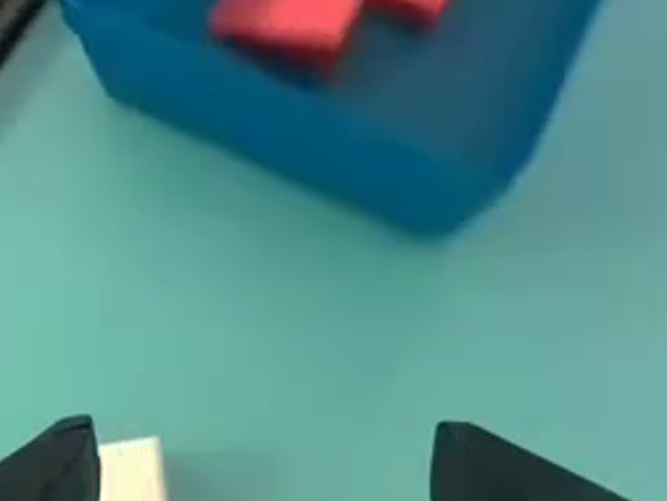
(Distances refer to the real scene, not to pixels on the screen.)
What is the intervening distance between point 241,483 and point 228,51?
19.1 centimetres

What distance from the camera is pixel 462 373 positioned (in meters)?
0.338

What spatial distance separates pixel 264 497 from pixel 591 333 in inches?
5.68

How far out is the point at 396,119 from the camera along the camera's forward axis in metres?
0.382

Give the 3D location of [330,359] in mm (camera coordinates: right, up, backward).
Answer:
(-2, -42, -332)

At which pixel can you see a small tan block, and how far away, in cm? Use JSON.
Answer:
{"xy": [127, 491], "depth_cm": 27.1}

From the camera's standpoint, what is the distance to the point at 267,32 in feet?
1.214

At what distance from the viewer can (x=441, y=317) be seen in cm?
34.6

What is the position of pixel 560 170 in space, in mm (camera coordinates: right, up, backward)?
(93, 33, -383)

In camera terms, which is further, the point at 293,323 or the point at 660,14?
the point at 660,14

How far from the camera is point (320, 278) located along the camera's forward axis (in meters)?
0.346

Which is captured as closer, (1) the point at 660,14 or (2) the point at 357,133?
(2) the point at 357,133

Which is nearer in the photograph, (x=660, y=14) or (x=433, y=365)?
(x=433, y=365)

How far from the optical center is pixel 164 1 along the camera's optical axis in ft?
1.290

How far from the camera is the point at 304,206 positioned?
358 millimetres

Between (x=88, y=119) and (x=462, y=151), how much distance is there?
0.527 feet

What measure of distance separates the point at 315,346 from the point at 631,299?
129 millimetres

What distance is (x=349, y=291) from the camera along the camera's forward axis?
0.345 metres
